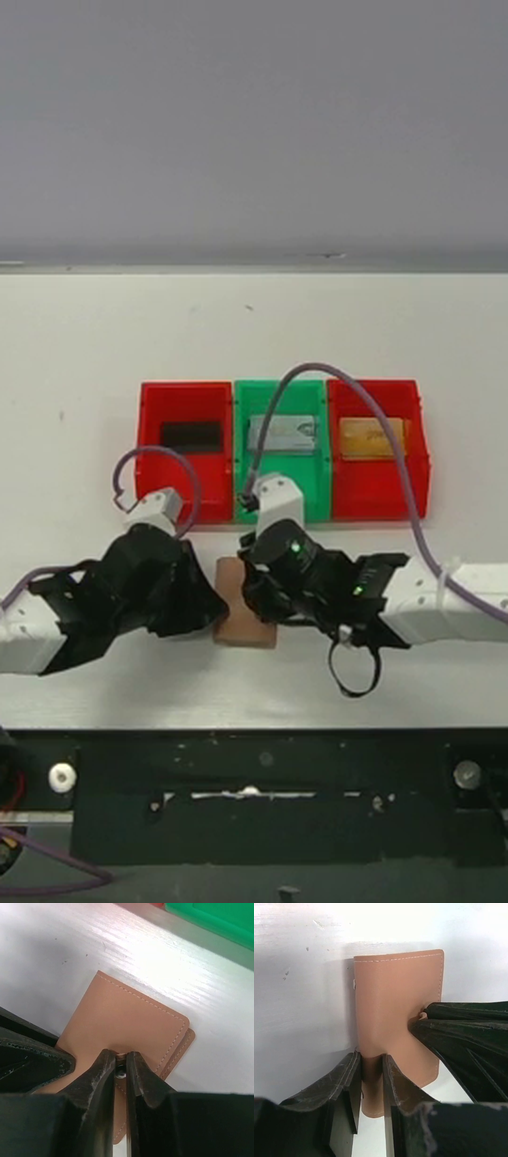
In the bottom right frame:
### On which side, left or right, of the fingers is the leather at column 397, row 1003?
It's right for the leather at column 397, row 1003.

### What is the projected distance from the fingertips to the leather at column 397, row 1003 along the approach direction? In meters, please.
Estimated 0.022 m.

